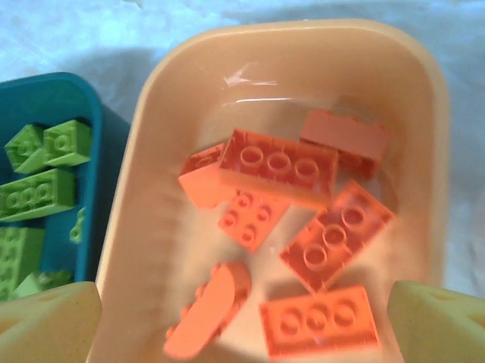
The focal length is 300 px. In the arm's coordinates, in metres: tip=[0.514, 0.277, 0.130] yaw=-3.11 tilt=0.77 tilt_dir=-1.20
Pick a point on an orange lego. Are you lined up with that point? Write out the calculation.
Orange lego: pixel (323, 247)
Where the gripper would land, going straight down: (295, 280)
Gap right in the picture ≈ 0.021 m
Gap up in the picture ≈ 0.019 m
Picture right, in the arm's axes = (cos(yaw), sin(yaw)) = (cos(-3.11), sin(-3.11)) = (-1.000, -0.032)
Picture up, in the arm's axes = (-sin(yaw), cos(yaw)) = (0.032, -1.000)
Move = gap right * picture right + gap up * picture up = 0.021 * (-1.000, -0.032) + 0.019 * (0.032, -1.000) = (-0.020, -0.020) m
New position = tip + move = (0.514, 0.277) + (-0.020, -0.020) = (0.494, 0.257) m
Distance to move = sqrt((-0.020)^2 + (-0.020)^2) = 0.028 m
Lined up (within 0.02 m)? 0.028 >= 0.02, so no
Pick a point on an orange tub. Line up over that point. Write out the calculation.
Orange tub: pixel (255, 77)
Where the gripper would land, going straight down: (295, 280)
Gap right in the picture ≈ -0.015 m
Gap up in the picture ≈ 0.134 m
Picture right, in the arm's axes = (cos(yaw), sin(yaw)) = (cos(-3.11), sin(-3.11)) = (-1.000, -0.032)
Picture up, in the arm's axes = (-sin(yaw), cos(yaw)) = (0.032, -1.000)
Move = gap right * picture right + gap up * picture up = -0.015 * (-1.000, -0.032) + 0.134 * (0.032, -1.000) = (0.019, -0.134) m
New position = tip + move = (0.514, 0.277) + (0.019, -0.134) = (0.533, 0.143) m
Distance to move = sqrt(0.019^2 + (-0.134)^2) = 0.135 m
Lined up before the move (within 0.02 m)? 0.135 >= 0.02, so no
